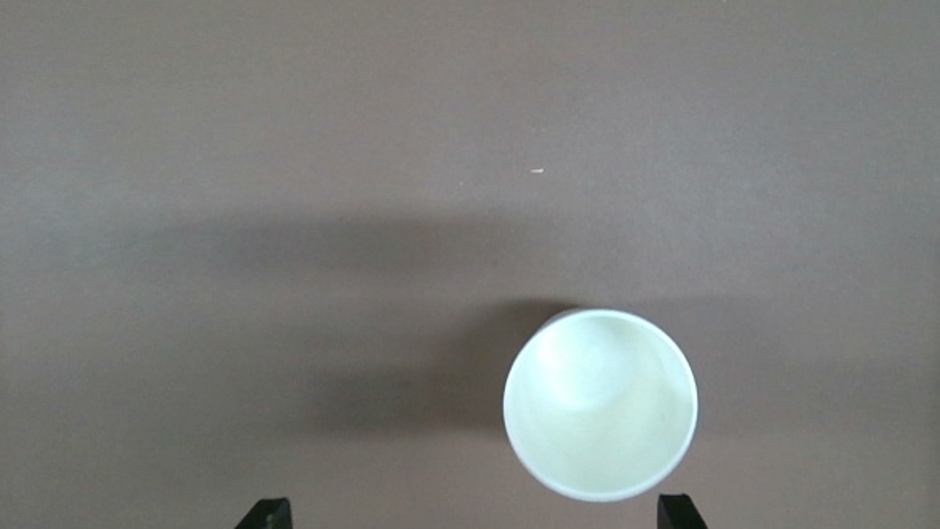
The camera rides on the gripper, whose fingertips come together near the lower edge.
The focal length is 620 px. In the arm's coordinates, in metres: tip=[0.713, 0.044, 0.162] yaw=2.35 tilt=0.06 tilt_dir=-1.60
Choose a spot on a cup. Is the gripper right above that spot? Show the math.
Cup: pixel (600, 401)
Going straight down, the gripper lands at: (504, 371)
Error right in the image ≈ 0.049 m
Error up in the image ≈ -0.015 m
Image right, in the arm's axes = (cos(yaw), sin(yaw)) = (cos(2.35), sin(2.35)) = (-0.703, 0.711)
Image up, in the arm's axes = (-sin(yaw), cos(yaw)) = (-0.711, -0.703)
Move = error right × image right + error up × image up = 0.049 × (-0.703, 0.711) + (-0.015) × (-0.711, -0.703) = (-0.024, 0.045) m
Target = tip + move = (0.713, 0.044) + (-0.024, 0.045) = (0.689, 0.089) m
Length of the move = √((-0.024)² + 0.045²) = 0.051 m
Lined up (within 0.02 m)? 0.051 ≥ 0.02, so no
